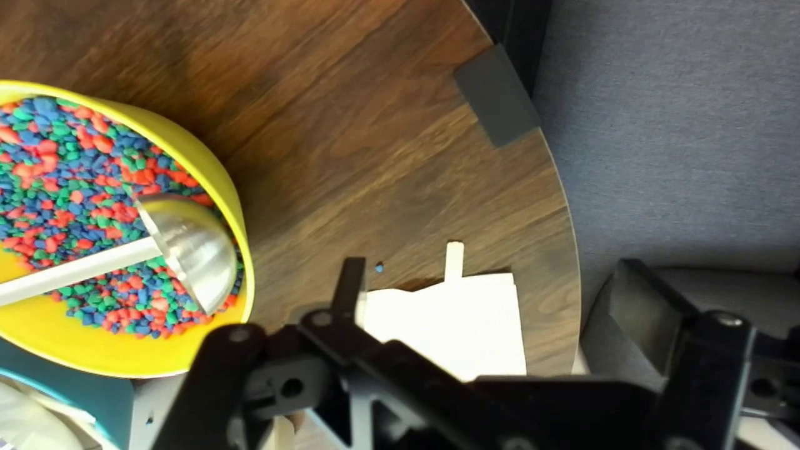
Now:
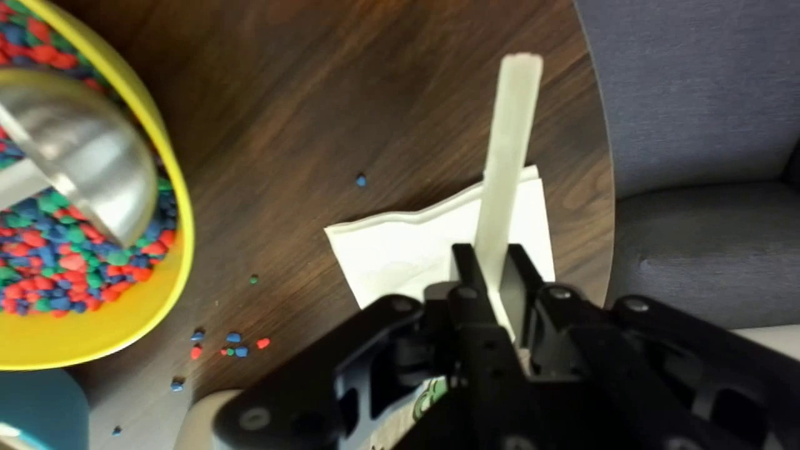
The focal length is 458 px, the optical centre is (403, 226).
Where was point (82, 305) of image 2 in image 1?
[157, 333]
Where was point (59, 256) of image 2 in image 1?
[150, 297]
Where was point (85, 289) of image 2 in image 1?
[163, 322]
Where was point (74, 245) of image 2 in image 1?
[163, 293]
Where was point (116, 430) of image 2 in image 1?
[149, 421]
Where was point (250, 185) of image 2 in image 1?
[295, 258]
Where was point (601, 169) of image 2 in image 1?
[572, 287]
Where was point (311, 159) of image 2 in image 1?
[344, 247]
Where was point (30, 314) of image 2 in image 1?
[120, 333]
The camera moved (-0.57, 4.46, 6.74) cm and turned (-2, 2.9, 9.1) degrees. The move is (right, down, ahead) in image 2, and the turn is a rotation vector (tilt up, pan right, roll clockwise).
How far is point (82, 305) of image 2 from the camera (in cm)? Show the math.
Match in image 1: (157, 333)
Lens distortion: small
Without the rotation = (157, 333) rotated by (2, -2.9, -9.1) degrees = (148, 359)
Shift in x = 148 - 82 = 66 px
Pixels from centre = 148 - 403 = -255 px
Depth = (focal length · move right - pixels from centre · move ahead) / shift = (458 · (-0.57) - (-255) · 6.74) / 66 = (-261.06 - (-1718.7)) / 66 = 1457.64 / 66 = 22.1 cm
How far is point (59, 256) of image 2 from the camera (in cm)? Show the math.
Match in image 1: (150, 297)
Lens distortion: small
Without the rotation = (150, 297) rotated by (2, -2.9, -9.1) degrees = (134, 324)
Shift in x = 134 - 59 = 75 px
Pixels from centre = 134 - 403 = -269 px
Depth = (focal length · move right - pixels from centre · move ahead) / shift = (458 · (-0.57) - (-269) · 6.74) / 75 = (-261.06 - (-1813.06)) / 75 = 1552 / 75 = 20.7 cm
